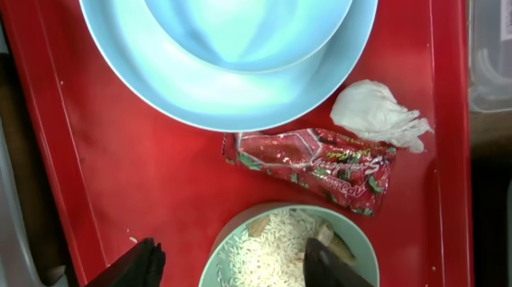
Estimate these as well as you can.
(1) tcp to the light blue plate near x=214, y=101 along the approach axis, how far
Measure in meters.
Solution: 0.120 m
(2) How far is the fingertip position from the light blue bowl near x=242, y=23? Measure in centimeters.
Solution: 15.4 cm
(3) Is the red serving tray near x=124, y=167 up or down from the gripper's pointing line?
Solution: down
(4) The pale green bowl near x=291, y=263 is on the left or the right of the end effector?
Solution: right
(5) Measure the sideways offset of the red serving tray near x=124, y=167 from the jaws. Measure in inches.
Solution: left 2.9 in
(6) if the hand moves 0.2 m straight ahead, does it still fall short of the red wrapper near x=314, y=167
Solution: no
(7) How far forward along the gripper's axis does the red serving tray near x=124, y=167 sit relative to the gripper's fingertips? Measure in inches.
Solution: 4.2 in
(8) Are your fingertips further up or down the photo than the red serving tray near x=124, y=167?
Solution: down
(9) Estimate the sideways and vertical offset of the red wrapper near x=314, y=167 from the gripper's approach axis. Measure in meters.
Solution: right 0.061 m, down 0.035 m
